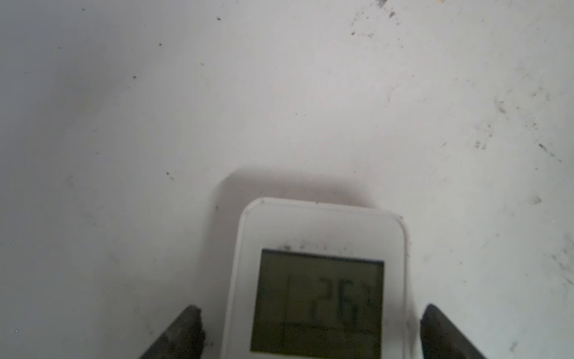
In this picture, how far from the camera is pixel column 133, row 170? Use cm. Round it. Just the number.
12
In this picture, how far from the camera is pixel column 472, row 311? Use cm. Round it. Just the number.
10
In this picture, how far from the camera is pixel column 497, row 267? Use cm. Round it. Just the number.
10
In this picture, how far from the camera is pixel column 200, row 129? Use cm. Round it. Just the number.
12
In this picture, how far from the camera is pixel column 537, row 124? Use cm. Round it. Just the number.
11
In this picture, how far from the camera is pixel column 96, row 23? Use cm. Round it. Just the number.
13
